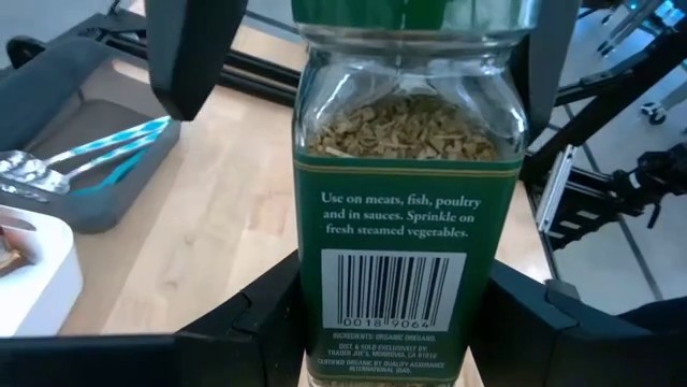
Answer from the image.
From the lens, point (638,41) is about 3714mm away.
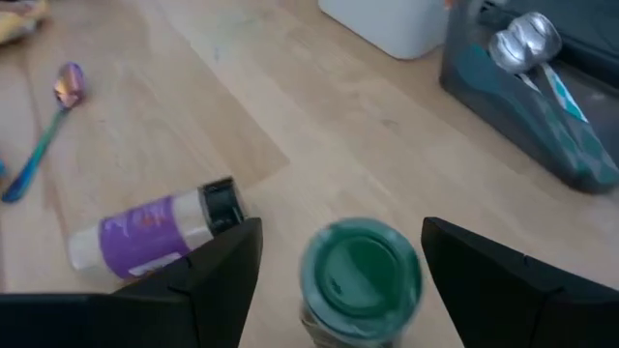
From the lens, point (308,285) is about 109mm away.
